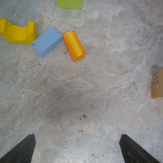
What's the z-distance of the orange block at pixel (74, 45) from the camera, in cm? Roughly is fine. About 19 centimeters
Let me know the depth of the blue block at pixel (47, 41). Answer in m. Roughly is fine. About 0.19 meters
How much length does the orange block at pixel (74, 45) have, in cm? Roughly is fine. About 6 centimeters
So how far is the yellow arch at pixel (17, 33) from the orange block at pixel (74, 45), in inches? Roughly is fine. About 5 inches
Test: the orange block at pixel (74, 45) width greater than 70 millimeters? No
